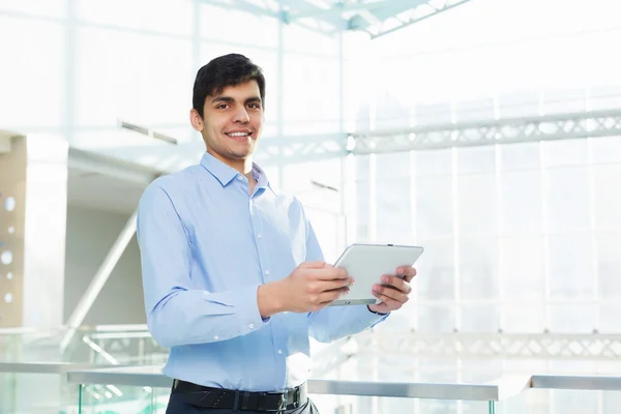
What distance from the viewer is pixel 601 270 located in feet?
64.5

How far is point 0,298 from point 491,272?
543 inches

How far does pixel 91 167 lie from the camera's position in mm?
12172

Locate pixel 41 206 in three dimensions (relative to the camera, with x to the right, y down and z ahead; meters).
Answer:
(-3.75, -0.01, 10.70)

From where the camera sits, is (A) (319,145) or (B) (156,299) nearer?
(B) (156,299)

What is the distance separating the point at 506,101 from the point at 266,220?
19.7m

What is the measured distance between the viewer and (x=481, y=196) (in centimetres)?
2089

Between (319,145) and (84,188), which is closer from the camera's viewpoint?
(84,188)

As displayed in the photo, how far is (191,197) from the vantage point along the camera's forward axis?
2.19 metres

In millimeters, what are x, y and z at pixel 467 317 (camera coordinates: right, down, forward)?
(4287, 3013, 20938)

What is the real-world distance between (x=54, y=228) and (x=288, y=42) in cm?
1014

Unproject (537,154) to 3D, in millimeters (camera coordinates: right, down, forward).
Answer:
(6044, -1391, 20375)

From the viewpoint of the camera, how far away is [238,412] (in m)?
2.06

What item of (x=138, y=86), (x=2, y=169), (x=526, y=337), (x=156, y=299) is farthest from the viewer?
(x=526, y=337)

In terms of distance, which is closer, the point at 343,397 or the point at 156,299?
the point at 156,299

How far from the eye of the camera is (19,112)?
1029 cm

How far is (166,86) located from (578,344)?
12699mm

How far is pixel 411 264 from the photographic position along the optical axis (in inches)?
86.6

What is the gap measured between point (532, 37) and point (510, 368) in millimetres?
8805

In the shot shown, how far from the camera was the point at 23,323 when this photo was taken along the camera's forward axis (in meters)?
10.2

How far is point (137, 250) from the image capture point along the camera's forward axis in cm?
2047

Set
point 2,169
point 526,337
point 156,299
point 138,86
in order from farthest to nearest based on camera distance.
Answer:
point 526,337 > point 138,86 > point 2,169 > point 156,299

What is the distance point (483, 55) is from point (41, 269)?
1441 centimetres
